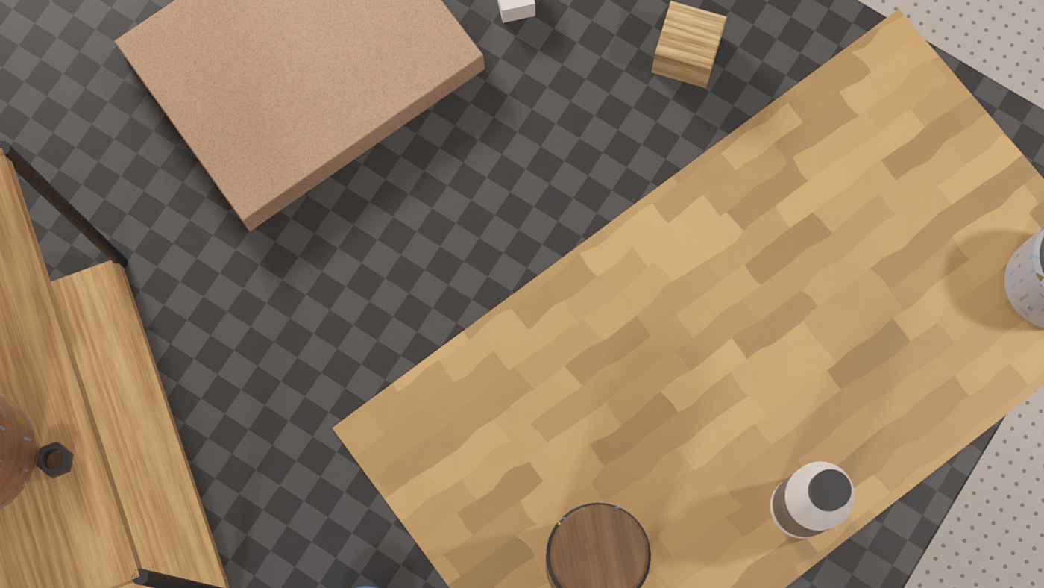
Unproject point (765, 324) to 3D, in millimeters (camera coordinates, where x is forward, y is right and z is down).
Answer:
(1429, 202, 26)

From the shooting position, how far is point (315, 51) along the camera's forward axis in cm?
144.6

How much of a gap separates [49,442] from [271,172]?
402 mm

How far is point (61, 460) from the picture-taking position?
1.082m

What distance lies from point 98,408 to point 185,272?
0.440 ft

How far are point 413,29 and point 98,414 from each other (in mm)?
412

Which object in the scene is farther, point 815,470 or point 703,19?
point 703,19

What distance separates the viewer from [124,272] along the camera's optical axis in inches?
56.80

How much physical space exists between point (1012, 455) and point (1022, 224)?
765 mm

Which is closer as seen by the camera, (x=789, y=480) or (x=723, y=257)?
(x=789, y=480)

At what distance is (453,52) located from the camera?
1445 millimetres

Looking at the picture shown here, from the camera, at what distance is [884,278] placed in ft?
4.713

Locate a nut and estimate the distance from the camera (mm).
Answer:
[45, 455], 1076 mm

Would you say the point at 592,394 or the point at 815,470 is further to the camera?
the point at 592,394

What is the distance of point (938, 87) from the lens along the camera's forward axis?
57.90 inches

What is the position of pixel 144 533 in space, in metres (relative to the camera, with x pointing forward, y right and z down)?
(1.383, -0.303, 0.193)

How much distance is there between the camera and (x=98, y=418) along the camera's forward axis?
1.403 metres

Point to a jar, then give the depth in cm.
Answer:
[597,549], 124.8 cm

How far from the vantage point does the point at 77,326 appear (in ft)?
4.656
